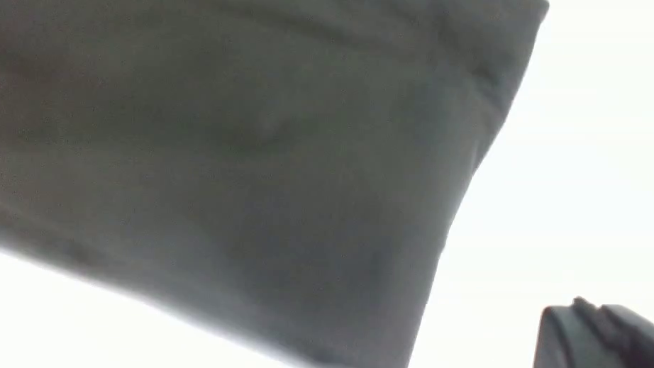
Prompt: how far away is the shirt @ (201, 131) from the camera in this shot
[cm]
Response: 32.1

Prompt: Which of the two, the spot at (248, 282) or the spot at (318, 32), is further from the camera?
Response: spot at (318, 32)

Prompt: Distance of the spot at (204, 20) from the lens, in cm?
Response: 34.5

Prompt: Estimate how far from the lens the spot at (29, 64) is. [cm]
Response: 34.5

Prompt: How far is the spot at (137, 127) from me, looking through this camera, in cm?
Response: 32.6

Prompt: Are the camera and the spot at (513, 333) less than 56 cm apart? Return a boolean.
Response: True

Prompt: Camera-to-spot at (235, 129) range, in cm?
Response: 32.0

